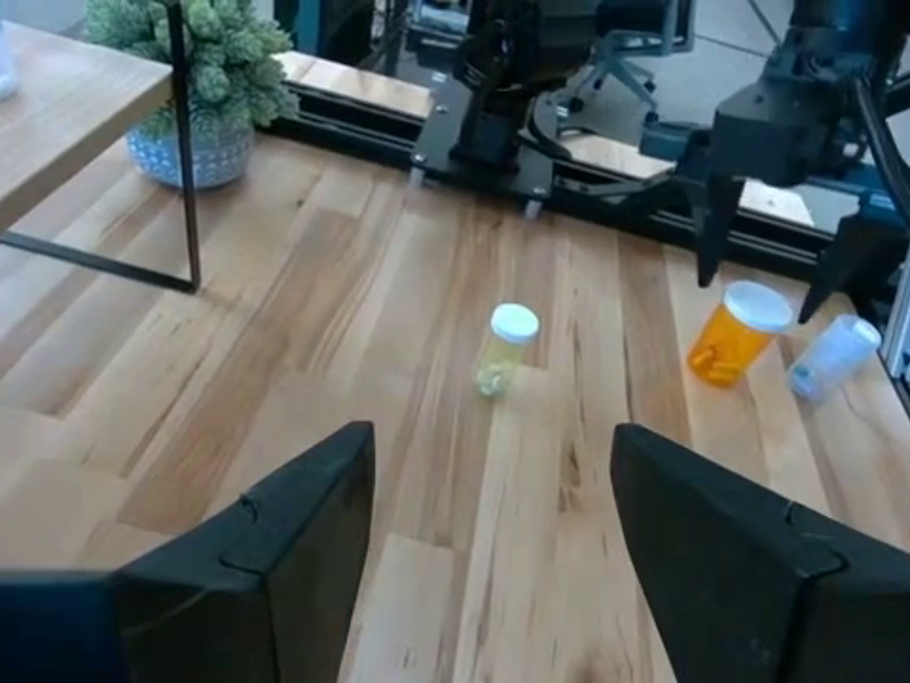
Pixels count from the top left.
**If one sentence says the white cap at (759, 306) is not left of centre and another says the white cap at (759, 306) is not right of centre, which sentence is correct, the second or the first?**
The first.

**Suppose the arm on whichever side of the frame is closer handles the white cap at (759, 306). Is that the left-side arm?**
No.

